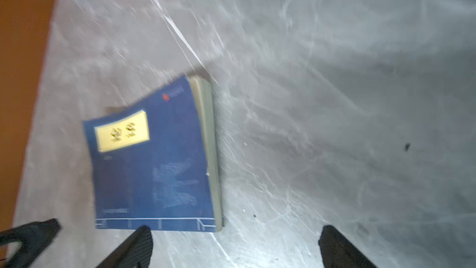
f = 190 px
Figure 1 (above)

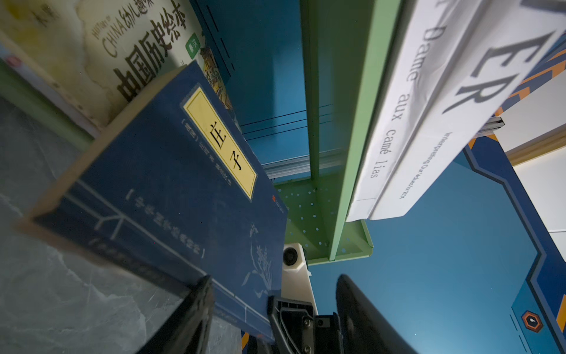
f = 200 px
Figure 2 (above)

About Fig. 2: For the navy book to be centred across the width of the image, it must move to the right.
